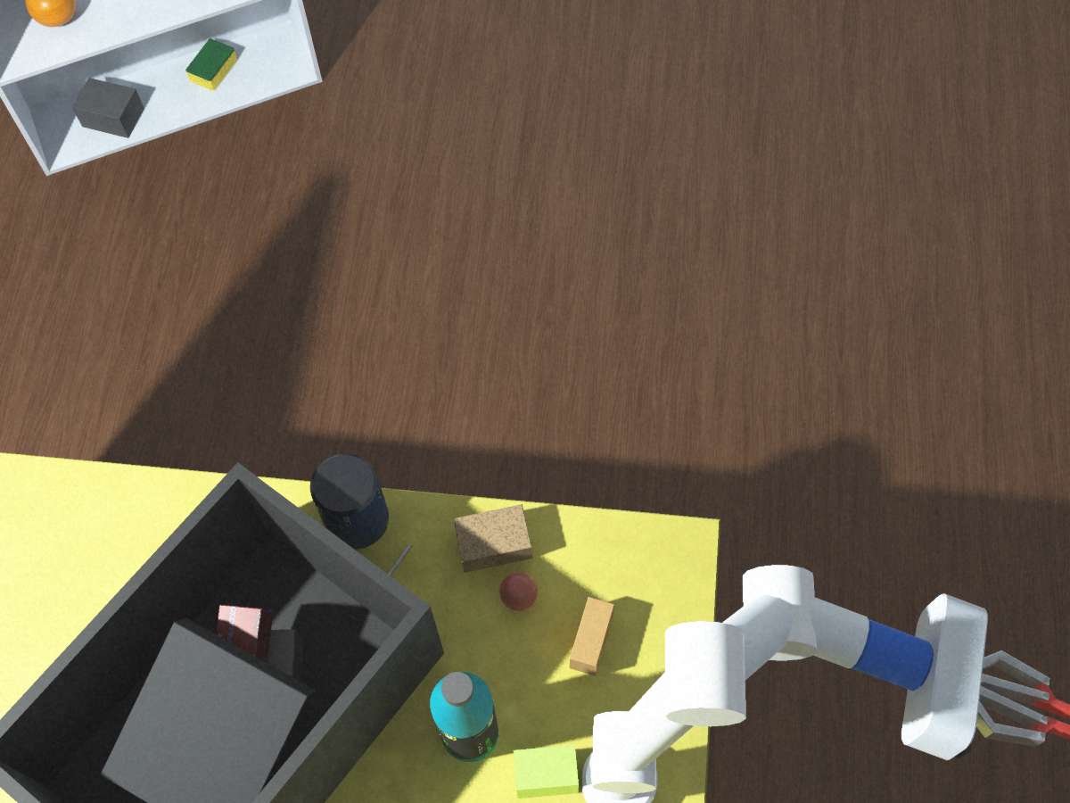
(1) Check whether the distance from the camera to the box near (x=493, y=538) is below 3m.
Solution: Yes
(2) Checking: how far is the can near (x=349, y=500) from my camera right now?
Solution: 1.46m
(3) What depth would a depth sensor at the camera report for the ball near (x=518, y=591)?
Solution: 1.48m
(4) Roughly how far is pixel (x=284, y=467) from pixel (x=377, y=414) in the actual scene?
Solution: 0.19m
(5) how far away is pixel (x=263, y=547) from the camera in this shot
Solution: 1.56m
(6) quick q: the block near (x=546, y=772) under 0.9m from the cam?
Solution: No
